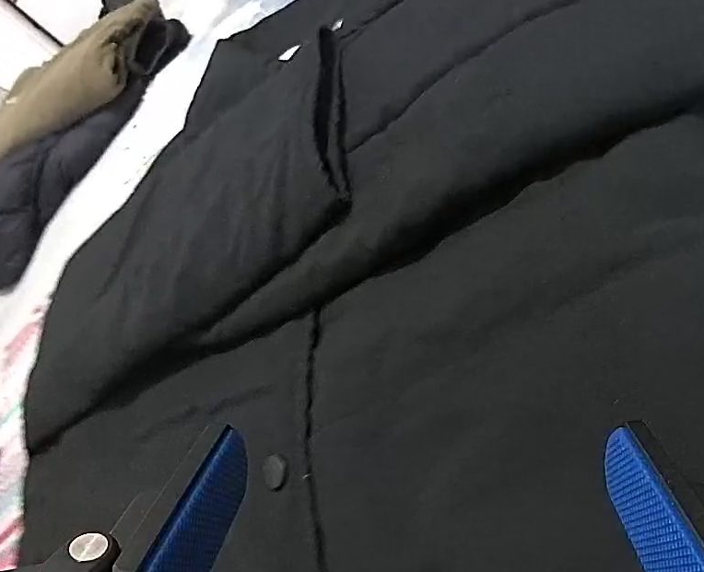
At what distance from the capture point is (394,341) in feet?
0.668

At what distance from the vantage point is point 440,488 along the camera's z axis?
0.163 meters

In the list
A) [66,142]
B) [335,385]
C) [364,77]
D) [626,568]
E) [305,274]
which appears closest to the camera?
[626,568]

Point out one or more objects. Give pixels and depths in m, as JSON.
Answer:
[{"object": "black padded coat", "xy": [517, 231], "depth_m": 0.186}, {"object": "olive hood", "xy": [56, 130], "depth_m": 0.789}]

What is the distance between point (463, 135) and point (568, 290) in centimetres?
8.3

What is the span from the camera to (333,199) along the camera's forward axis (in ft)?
0.820

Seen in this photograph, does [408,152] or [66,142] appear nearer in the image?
[408,152]

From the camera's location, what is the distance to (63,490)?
33.4 cm

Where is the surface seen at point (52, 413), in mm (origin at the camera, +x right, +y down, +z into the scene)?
(-225, 93, 372)

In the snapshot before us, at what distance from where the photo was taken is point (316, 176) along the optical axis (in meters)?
0.257

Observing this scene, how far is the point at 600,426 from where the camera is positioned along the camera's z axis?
0.447 feet

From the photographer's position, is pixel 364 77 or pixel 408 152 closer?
pixel 408 152

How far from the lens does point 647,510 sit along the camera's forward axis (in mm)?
85

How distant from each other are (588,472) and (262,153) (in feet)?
0.759

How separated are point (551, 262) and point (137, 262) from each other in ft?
0.899

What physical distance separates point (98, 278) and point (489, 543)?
39.4 centimetres

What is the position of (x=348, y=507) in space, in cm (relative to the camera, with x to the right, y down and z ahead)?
(-0.3, 7.6, 18.4)

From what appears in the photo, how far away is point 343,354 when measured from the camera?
0.220 metres
